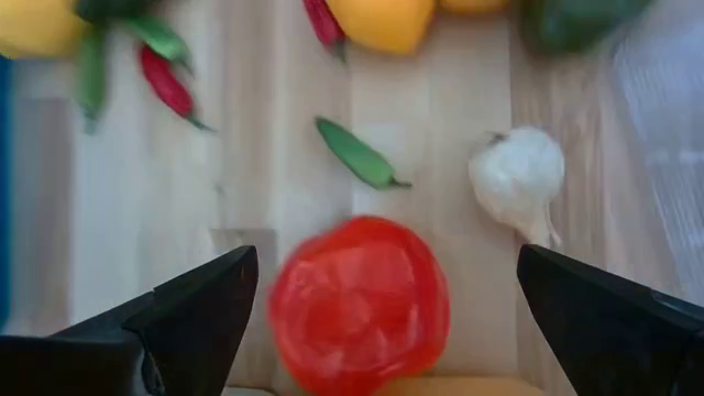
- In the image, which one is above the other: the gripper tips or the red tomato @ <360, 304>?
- In the image, the gripper tips are above the red tomato @ <360, 304>.
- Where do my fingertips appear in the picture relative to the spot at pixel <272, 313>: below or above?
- The fingertips appear above the spot at pixel <272, 313> in the picture.
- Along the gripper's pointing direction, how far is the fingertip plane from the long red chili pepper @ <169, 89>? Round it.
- Estimated 0.12 m.
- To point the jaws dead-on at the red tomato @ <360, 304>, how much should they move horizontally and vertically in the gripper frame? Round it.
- Go 0.01 m to the left and 0.03 m down.
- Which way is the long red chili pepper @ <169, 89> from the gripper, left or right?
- The long red chili pepper @ <169, 89>? left.
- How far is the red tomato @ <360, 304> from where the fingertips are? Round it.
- The gap is 0.04 m.
